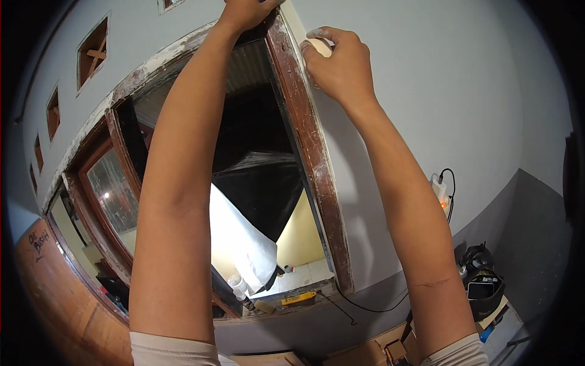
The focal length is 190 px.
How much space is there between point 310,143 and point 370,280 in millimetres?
505

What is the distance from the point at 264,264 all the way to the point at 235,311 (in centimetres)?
24.9

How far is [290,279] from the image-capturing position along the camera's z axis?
76.11 inches

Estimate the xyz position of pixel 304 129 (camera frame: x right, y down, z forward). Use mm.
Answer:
(22, -94, 337)

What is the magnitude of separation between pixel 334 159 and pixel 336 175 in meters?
0.036

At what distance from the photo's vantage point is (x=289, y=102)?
0.318 meters

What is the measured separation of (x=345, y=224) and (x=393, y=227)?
0.735ft

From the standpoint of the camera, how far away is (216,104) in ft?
0.629

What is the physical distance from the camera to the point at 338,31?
0.175 m

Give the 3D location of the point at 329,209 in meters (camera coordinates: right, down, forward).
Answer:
(0.082, 0.065, 0.407)

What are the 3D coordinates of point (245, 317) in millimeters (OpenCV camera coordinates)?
(-177, 521, 552)

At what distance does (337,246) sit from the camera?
1.477ft

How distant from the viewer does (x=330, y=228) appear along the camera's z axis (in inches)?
16.80

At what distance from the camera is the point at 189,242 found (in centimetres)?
14.8

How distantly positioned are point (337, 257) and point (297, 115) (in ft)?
1.229

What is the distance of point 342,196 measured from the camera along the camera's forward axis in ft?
1.303

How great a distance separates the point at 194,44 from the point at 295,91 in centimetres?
22.6

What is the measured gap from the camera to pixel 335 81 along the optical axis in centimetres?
18.2
